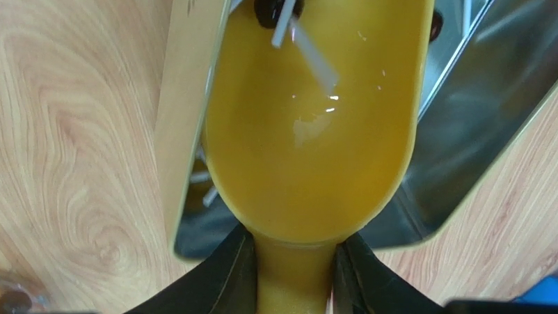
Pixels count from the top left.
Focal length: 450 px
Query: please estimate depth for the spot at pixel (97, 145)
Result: 182 mm
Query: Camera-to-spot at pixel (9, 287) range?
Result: 213 mm
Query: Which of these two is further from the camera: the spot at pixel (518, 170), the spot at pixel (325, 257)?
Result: the spot at pixel (518, 170)
